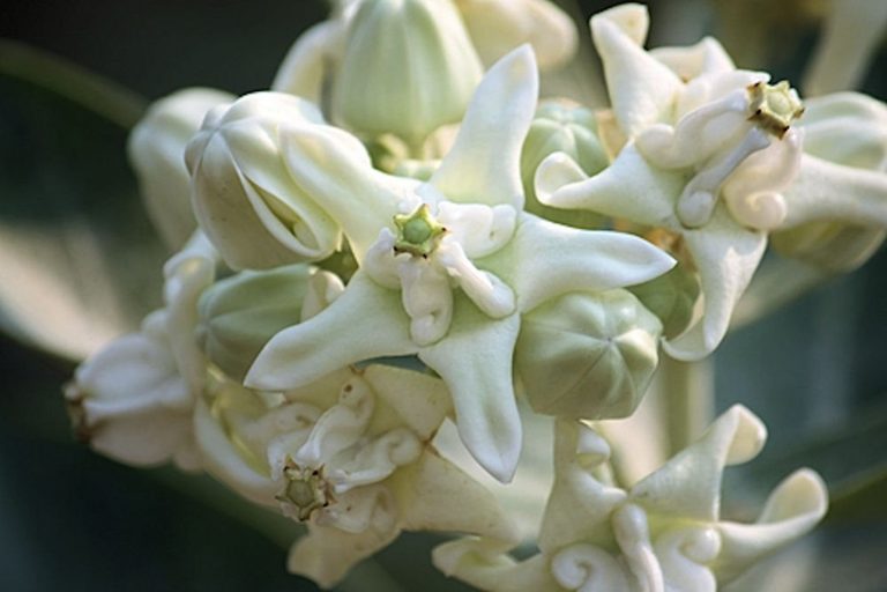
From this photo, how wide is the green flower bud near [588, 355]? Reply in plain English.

The green flower bud near [588, 355] is approximately 14 millimetres in width.

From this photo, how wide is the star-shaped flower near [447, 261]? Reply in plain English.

The star-shaped flower near [447, 261] is approximately 37 millimetres in width.

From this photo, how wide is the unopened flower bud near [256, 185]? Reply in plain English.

The unopened flower bud near [256, 185] is approximately 16 millimetres in width.

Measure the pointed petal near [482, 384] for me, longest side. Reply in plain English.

In the real world, the longest dimension of the pointed petal near [482, 384] is about 18 millimetres.

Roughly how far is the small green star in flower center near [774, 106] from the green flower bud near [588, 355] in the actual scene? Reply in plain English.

The direct distance between the small green star in flower center near [774, 106] and the green flower bud near [588, 355] works out to 31 millimetres.

